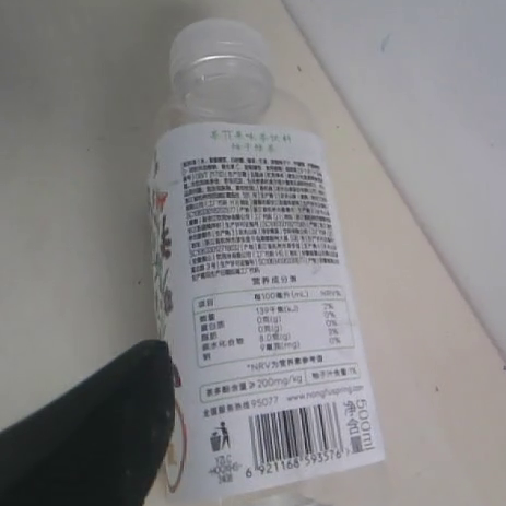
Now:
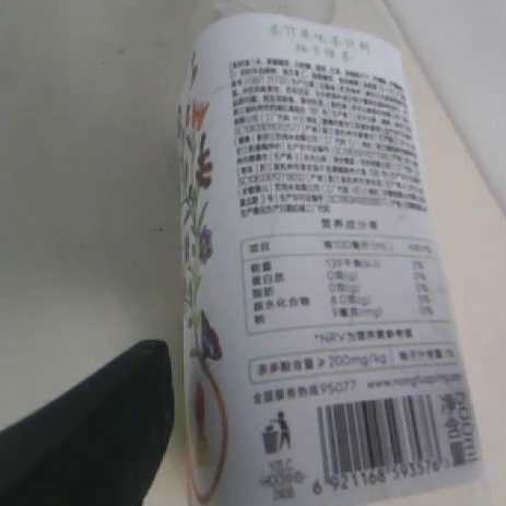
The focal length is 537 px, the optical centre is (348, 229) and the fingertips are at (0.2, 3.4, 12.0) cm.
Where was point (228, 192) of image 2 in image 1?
[183, 262]
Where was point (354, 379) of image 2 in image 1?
[276, 395]
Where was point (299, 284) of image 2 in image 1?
[236, 328]
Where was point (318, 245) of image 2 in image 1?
[250, 298]
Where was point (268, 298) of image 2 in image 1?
[212, 341]
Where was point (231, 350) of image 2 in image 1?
[187, 379]
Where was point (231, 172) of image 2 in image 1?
[184, 246]
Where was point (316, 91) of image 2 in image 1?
[248, 179]
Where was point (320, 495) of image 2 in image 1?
[251, 478]
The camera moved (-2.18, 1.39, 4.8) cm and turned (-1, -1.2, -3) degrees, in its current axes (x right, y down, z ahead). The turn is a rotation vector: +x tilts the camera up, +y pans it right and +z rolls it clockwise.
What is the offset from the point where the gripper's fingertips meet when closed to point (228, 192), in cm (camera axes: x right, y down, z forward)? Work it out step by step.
Same point in image 1: (183, 262)
Lens distortion: small
Corrected for the turn = (183, 262) rotated by (1, 1.2, 3) degrees = (194, 244)
Disparity in y = 244 − 192 = 52 px
Pixels from centre = 244 − 229 = 15 px
Depth = (focal length × move down − pixels from centre × move ahead) / disparity = (537 × 1.39 − 15 × 4.8) / 52 = (746.43 − 72) / 52 = 674.43 / 52 = 13.0 cm
Right of the camera = (x − centre x) × depth / focal length = (228 − 348) × 13.0 / 537 = -2.9 cm
Down from the camera = (y − centre y) × depth / focal length = (192 − 229) × 13.0 / 537 = -0.9 cm
From the fingertips = (right, down, depth) − fingertips = (-2.9, -0.9, 13.0) − (0.2, 3.4, 12.0) = (-3.1, -4.3, 1.0) cm
Between the fingers? no
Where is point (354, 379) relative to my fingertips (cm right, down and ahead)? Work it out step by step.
Same point in image 1: (276, 395)
Lens distortion: small
Corrected for the turn = (276, 395) rotated by (1, 1.2, 3) degrees = (279, 381)
Disparity in x = 279 − 354 = -75 px
Pixels from centre = 279 − 348 = -69 px
Depth = (focal length × move right − pixels from centre × move ahead) / disparity = (537 × (-2.18) − (-69) × 4.8) / (-75) = (-1170.66 − (-331.2)) / (-75) = -839.46 / (-75) = 11.2 cm
Right of the camera = (x − centre x) × depth / focal length = (354 − 348) × 11.2 / 537 = 0.1 cm
Down from the camera = (y − centre y) × depth / focal length = (379 − 229) × 11.2 / 537 = 3.1 cm
From the fingertips = (right, down, depth) − fingertips = (0.1, 3.1, 11.2) − (0.2, 3.4, 12.0) = (-0.1, -0.3, -0.8) cm
Between the fingers? yes
